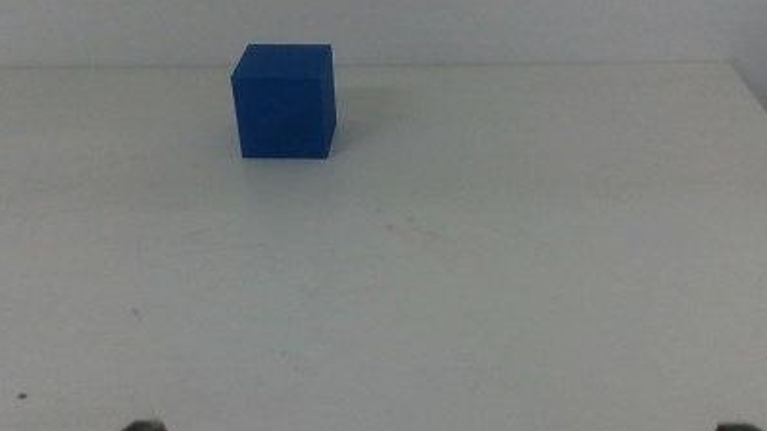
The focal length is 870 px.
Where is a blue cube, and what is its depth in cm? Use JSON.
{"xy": [285, 101], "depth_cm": 49.8}
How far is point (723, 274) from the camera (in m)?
0.41
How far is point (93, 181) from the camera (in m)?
0.50
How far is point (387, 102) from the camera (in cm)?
58.5
